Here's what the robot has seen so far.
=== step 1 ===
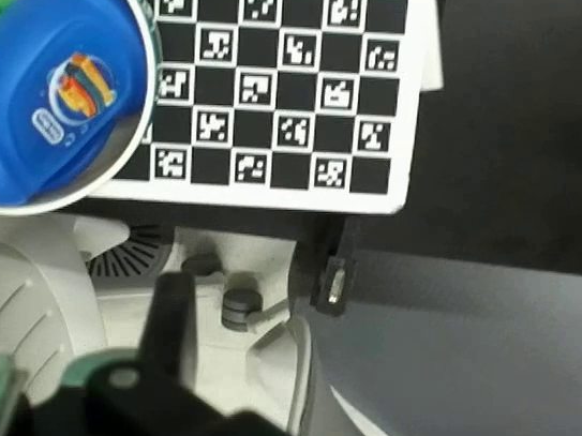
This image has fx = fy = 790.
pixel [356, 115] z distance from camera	16.6 inches
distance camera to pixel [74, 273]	30.8 inches
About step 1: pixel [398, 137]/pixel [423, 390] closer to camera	Pixel [398, 137]
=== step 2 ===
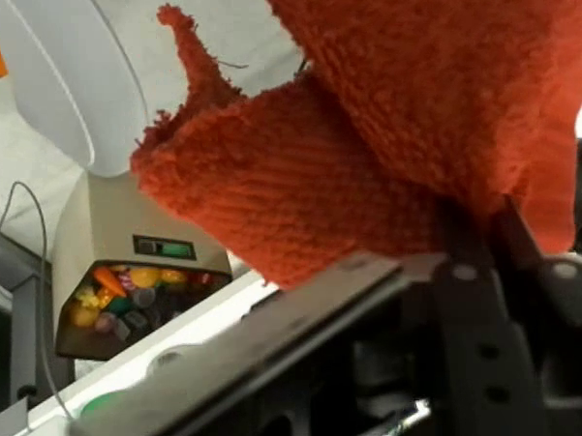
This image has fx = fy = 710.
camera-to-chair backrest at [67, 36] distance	13.8 inches
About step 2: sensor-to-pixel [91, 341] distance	59.1 inches
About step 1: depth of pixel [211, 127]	16.5 inches
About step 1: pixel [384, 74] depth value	16.5 inches
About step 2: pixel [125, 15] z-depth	50.7 inches
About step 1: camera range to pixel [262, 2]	16.0 inches
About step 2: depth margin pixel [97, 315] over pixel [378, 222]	52.4 inches
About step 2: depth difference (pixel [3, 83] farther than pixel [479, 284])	47.9 inches
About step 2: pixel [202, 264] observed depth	55.0 inches
